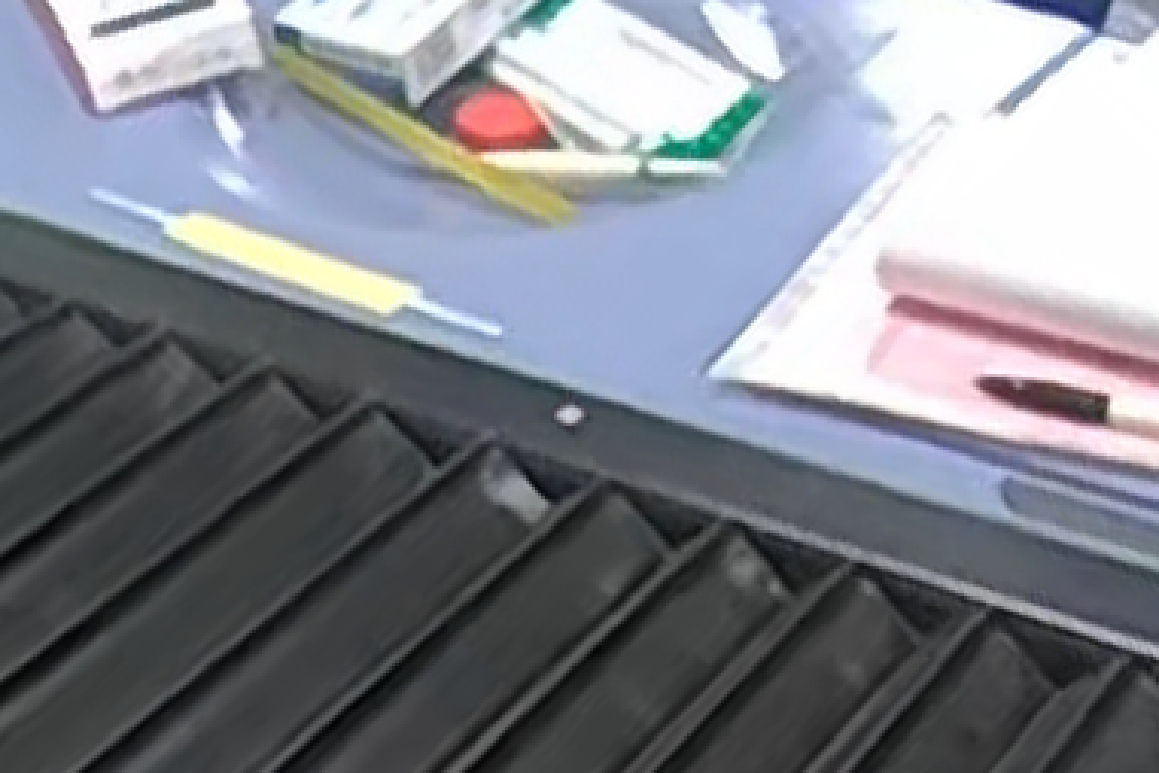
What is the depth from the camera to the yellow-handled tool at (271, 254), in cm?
85.8
